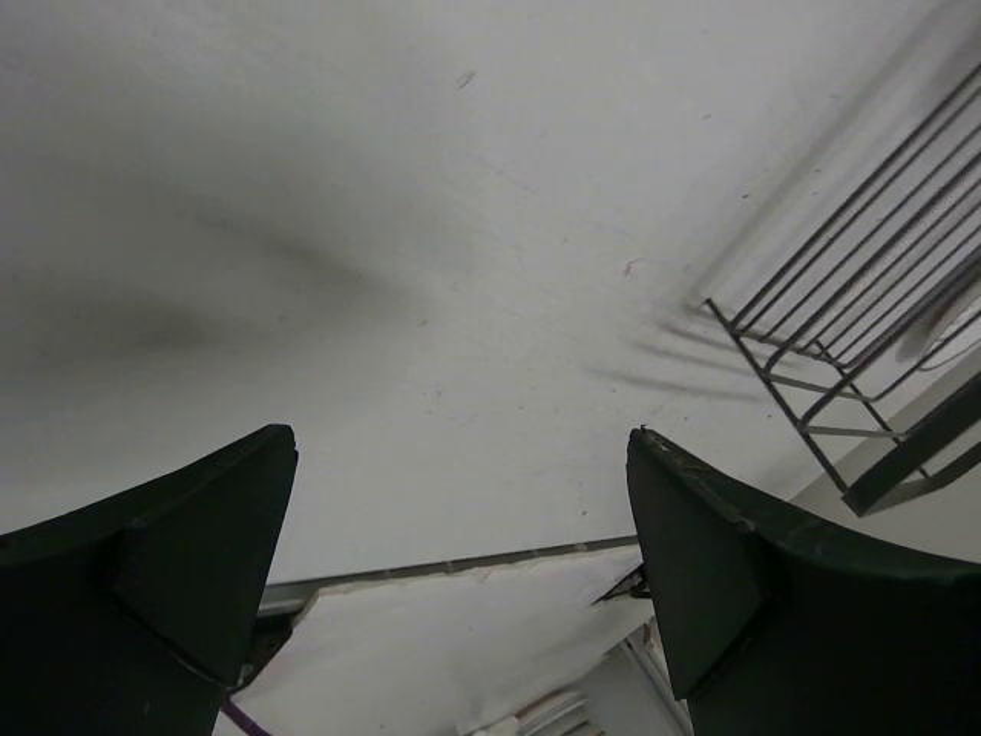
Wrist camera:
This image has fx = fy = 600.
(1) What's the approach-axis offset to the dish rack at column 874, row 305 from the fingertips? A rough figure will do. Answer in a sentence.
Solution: That'd be 22 centimetres.
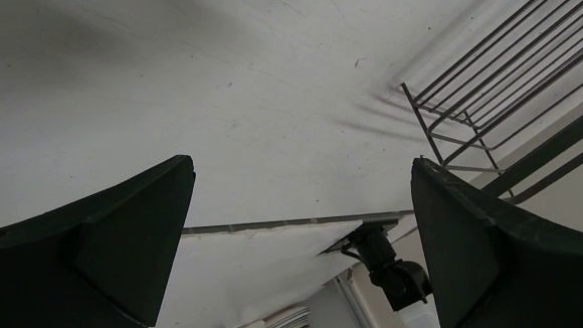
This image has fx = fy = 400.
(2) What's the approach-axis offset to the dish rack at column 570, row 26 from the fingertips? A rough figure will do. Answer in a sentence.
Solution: That'd be 25 centimetres.
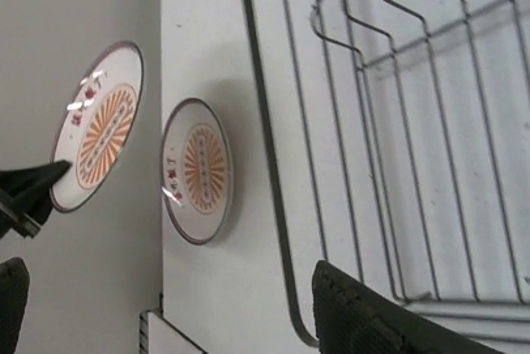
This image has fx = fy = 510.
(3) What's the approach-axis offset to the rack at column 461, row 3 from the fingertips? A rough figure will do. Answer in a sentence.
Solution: That'd be 26 centimetres.
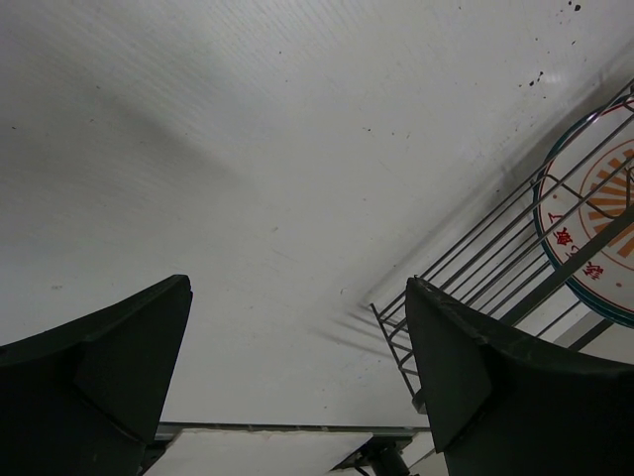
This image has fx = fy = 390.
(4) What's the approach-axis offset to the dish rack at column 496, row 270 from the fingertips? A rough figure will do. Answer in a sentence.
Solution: That'd be 21 centimetres.
